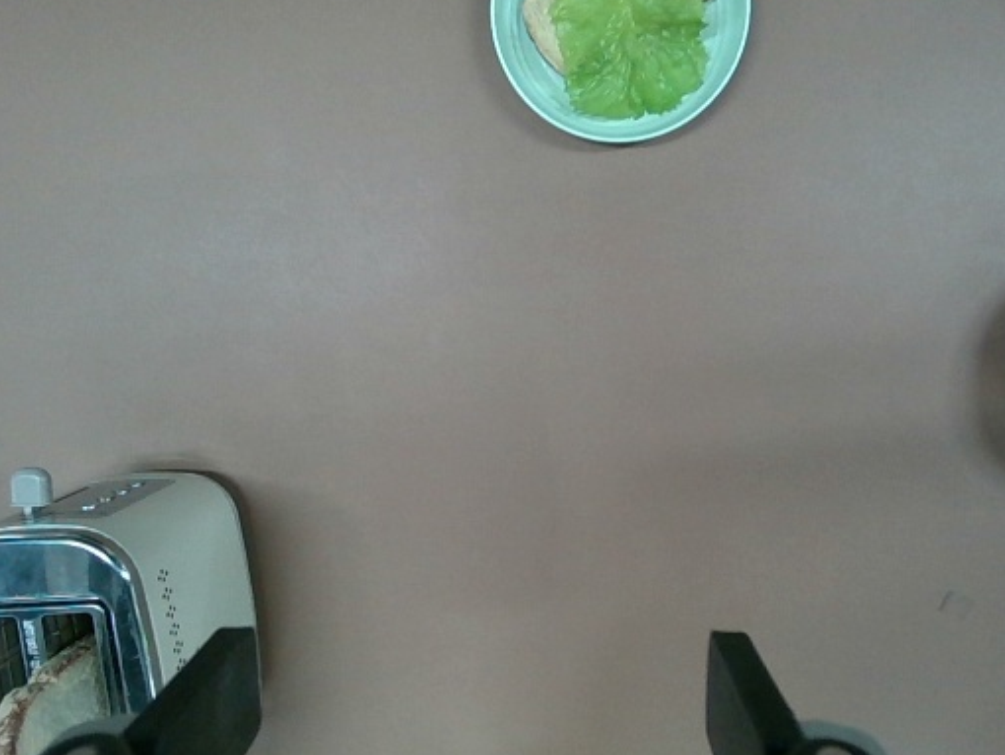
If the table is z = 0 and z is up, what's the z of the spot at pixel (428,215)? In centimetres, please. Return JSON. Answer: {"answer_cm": 0.0}
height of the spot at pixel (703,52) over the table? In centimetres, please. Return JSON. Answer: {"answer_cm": 1.5}
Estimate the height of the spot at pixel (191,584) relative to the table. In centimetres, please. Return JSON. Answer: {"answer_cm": 10.6}
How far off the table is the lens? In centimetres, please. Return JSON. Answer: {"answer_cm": 63.5}
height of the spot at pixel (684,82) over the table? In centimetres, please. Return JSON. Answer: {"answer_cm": 1.5}
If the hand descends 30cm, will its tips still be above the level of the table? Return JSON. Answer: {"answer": true}
